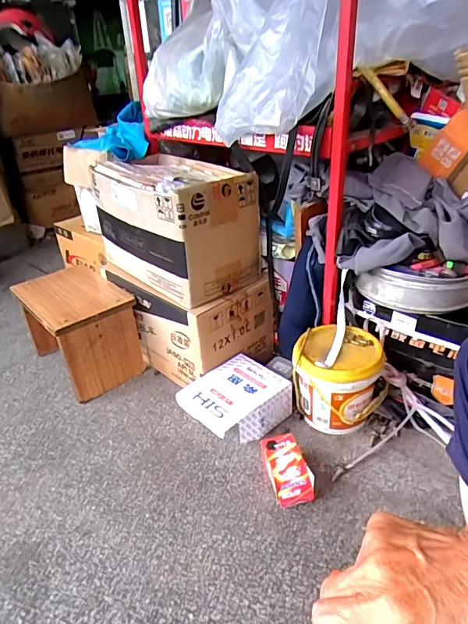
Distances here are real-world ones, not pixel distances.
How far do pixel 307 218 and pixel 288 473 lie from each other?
0.505 m

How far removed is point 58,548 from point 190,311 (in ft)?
1.561

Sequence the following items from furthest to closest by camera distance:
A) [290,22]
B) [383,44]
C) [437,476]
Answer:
[437,476] → [383,44] → [290,22]

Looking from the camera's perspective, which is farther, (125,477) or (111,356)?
(111,356)

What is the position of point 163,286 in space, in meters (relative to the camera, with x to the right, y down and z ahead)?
(-0.152, -0.055, 0.936)

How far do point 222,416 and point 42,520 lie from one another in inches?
14.35

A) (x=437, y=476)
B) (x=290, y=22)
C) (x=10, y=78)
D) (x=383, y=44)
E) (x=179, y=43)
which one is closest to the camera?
(x=290, y=22)

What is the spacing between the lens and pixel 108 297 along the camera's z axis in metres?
1.022

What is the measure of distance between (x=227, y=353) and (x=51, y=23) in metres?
1.529

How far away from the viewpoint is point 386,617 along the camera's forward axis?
0.771 ft

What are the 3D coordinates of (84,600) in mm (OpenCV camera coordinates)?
(-222, 430, 647)

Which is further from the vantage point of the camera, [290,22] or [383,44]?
[383,44]

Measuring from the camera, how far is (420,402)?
903 millimetres

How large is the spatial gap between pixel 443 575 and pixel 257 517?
1.797 ft

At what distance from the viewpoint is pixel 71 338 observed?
0.944 m

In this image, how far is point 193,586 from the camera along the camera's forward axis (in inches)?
25.92

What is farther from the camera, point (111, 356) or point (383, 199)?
point (111, 356)

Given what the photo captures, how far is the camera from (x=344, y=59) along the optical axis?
0.707 meters

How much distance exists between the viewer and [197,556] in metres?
0.698

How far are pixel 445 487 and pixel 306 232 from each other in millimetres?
545

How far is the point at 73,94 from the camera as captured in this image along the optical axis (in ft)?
5.655

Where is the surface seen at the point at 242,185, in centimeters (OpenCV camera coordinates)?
(1.6, -25.5, 87.6)

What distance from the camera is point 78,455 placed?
0.890m
